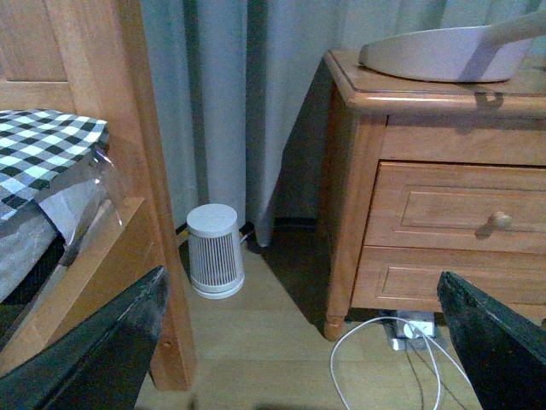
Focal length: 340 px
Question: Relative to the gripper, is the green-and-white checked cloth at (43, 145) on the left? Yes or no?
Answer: Yes.

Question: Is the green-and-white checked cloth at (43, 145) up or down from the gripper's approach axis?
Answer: down

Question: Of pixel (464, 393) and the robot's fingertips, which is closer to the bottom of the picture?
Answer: Pixel (464, 393).

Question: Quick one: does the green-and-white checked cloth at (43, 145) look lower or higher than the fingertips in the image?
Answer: Higher.

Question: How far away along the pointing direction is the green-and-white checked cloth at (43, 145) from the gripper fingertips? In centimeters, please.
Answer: 20.3

